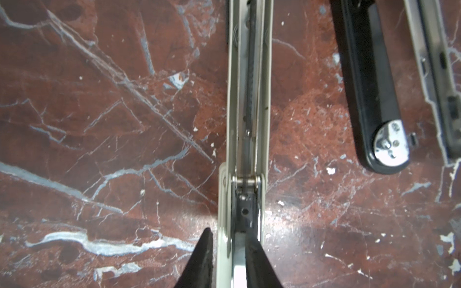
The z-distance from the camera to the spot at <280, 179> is 0.121 m.
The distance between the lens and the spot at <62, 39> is 0.107 m.
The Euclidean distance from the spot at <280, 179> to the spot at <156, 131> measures 0.094 m.
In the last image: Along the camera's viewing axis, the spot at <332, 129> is 0.118 m out.
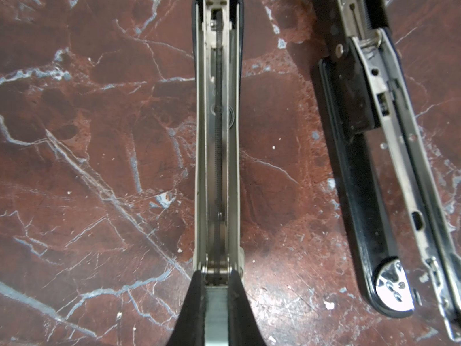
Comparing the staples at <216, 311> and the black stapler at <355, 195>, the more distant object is the black stapler.
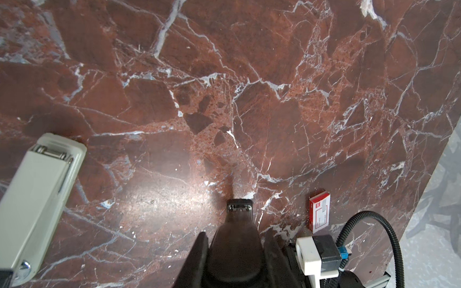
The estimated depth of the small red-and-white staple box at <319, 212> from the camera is 0.323 m.
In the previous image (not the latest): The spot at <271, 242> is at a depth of 0.128 m.
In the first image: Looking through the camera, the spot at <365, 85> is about 0.108 m away.
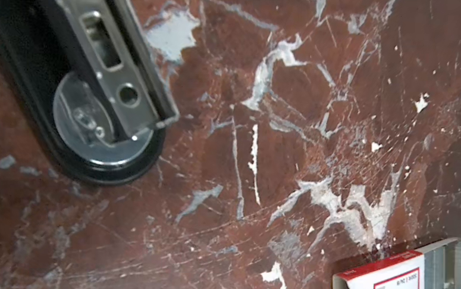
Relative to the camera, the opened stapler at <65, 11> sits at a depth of 0.111 m.
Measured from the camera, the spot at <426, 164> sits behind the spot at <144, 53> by 0.122 m.
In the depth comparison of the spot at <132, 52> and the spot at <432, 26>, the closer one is the spot at <132, 52>.
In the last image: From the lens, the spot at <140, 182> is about 0.150 m away.
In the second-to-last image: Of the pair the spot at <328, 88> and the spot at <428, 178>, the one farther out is the spot at <428, 178>.
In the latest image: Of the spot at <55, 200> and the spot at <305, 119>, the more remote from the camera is the spot at <305, 119>.
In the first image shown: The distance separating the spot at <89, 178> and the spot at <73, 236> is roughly 0.046 m.
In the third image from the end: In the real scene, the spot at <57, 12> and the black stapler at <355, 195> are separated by 0.222 m, point to point.
